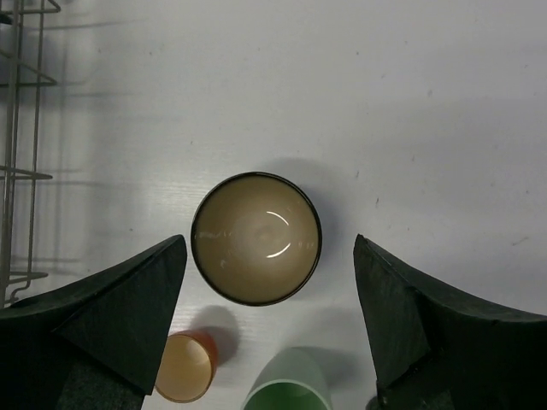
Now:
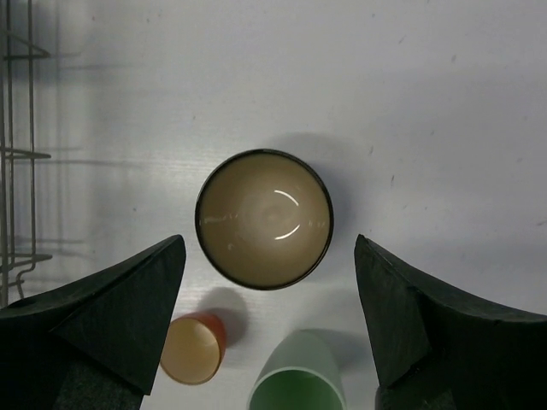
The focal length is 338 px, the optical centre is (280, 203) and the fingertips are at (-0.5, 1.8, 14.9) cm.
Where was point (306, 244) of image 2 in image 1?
[296, 263]
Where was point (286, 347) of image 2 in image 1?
[277, 362]
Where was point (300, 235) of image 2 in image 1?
[290, 254]
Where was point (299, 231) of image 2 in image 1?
[289, 251]
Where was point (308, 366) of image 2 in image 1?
[299, 379]
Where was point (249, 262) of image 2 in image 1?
[241, 279]
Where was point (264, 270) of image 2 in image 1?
[255, 287]
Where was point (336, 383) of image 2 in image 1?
[325, 397]
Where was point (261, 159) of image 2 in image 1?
[255, 181]
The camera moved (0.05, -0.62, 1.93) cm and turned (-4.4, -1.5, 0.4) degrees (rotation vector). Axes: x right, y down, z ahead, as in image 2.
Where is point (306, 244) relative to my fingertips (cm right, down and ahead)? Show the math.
Match in image 1: (296, 263)
Lens distortion: small
Without the rotation = (296, 263) rotated by (4.4, 1.5, -0.4) degrees = (305, 236)
Parallax in y = 236 - 244 = -8 px, too small to triangulate
Depth: about 32.9 cm
Right of the camera = (x - centre x) * depth / focal length = (306 - 280) * 32.9 / 338 = 2.5 cm
Down from the camera = (y - centre y) * depth / focal length = (244 - 203) * 32.9 / 338 = 4.0 cm
Offset = (right, down, depth) - fingertips = (2.5, 4.0, 32.9) - (-0.5, 1.8, 14.9) = (3.0, 2.2, 18.0) cm
Would closing now pinch that exact spot? no
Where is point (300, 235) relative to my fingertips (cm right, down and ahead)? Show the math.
Match in image 1: (290, 254)
Lens distortion: small
Without the rotation = (290, 254) rotated by (4.4, 1.5, -0.4) degrees = (299, 228)
Parallax in y = 228 - 235 = -7 px, too small to triangulate
Depth: about 34.8 cm
Right of the camera = (x - centre x) * depth / focal length = (300 - 280) * 34.8 / 338 = 2.1 cm
Down from the camera = (y - centre y) * depth / focal length = (235 - 203) * 34.8 / 338 = 3.3 cm
Offset = (right, down, depth) - fingertips = (2.1, 3.3, 34.8) - (-0.5, 1.8, 14.9) = (2.6, 1.5, 19.9) cm
Would closing now pinch that exact spot? no
